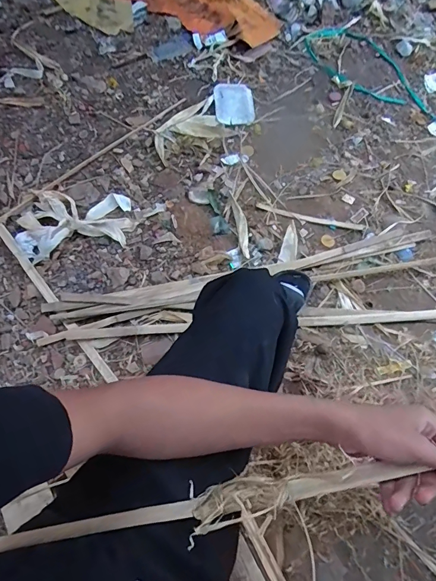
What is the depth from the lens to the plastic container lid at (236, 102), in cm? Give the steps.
Opposite edges: (234, 83), (234, 125)
Actual size across the line of sight ≈ 13.5 cm
Apparent size = 125 − 83 = 42 px
Focal length ≈ 370 px
Distance from the camera = focal length × actual size ÷ apparent size = 370 × 13.5 ÷ 42 = 118.9 cm
